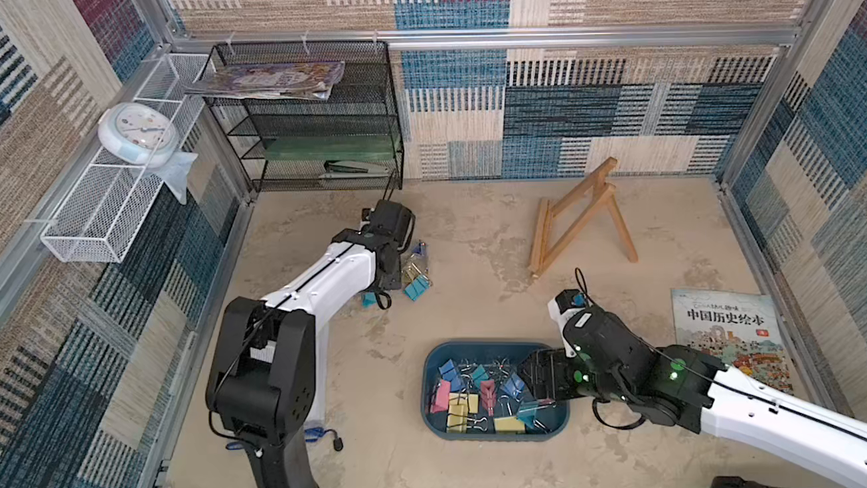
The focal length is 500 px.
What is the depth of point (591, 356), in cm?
59.1
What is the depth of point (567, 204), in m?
1.07
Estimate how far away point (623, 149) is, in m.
1.21
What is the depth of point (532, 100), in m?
1.10
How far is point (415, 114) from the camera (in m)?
1.12
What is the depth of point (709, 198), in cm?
120.1
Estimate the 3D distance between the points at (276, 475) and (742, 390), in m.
0.51
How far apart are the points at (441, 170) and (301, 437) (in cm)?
76.6
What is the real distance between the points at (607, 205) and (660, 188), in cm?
34.5
